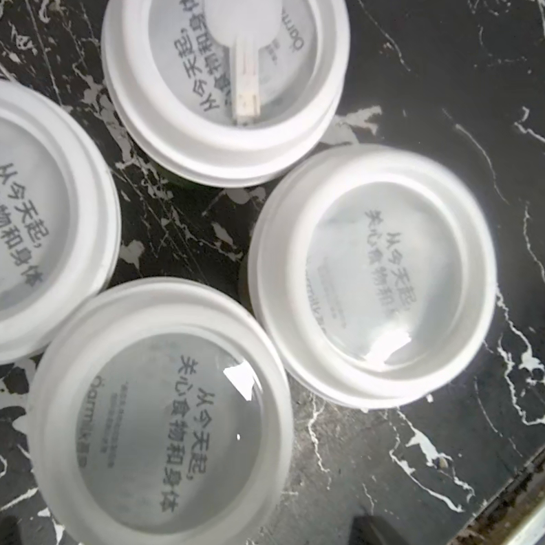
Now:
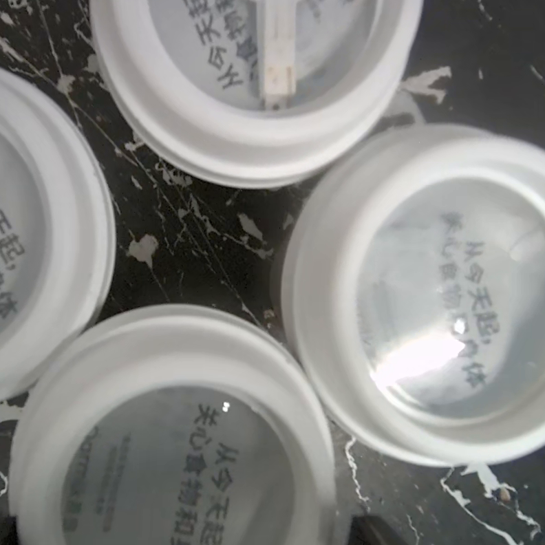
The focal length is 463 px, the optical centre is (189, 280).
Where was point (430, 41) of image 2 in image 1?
[363, 85]
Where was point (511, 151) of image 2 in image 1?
[416, 162]
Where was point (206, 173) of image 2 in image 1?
[192, 174]
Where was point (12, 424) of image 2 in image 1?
[12, 407]
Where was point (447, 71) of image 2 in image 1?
[378, 110]
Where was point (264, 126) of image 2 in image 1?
[237, 136]
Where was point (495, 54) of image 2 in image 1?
[414, 97]
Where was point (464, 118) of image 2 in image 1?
[390, 144]
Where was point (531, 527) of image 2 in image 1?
[466, 491]
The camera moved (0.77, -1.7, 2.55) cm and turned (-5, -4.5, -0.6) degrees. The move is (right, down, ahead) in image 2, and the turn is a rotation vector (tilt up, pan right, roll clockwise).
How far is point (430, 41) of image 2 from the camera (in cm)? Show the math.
Same point in image 1: (363, 85)
Lens distortion: small, but non-square pixels can throw off triangulation
Estimated depth ~ 17.0 cm
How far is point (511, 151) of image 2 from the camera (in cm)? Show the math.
Same point in image 1: (416, 162)
Lens distortion: small, but non-square pixels can throw off triangulation
Estimated depth ~ 9.4 cm
